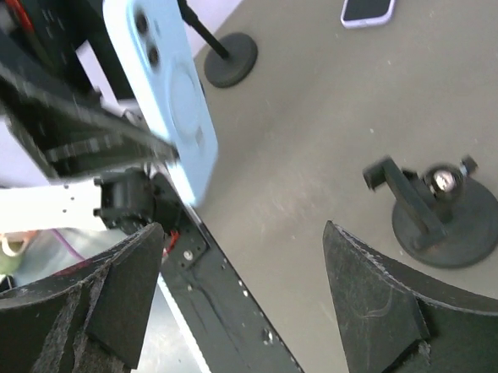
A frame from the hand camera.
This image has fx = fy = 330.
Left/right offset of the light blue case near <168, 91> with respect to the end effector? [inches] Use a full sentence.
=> The lateral offset of the light blue case near <168, 91> from the gripper fingertips is 1.9 inches left.
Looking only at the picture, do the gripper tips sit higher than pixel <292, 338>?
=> Yes.
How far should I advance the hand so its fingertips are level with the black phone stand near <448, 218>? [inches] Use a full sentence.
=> Only counting the approach direction, the black phone stand near <448, 218> is forward of the fingertip plane by 4.9 inches.
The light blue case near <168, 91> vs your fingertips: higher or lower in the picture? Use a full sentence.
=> The light blue case near <168, 91> is higher in the picture.
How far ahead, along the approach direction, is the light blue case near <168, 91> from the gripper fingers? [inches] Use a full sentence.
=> The gripper's remaining advance to be level with the light blue case near <168, 91> is 3.8 inches.
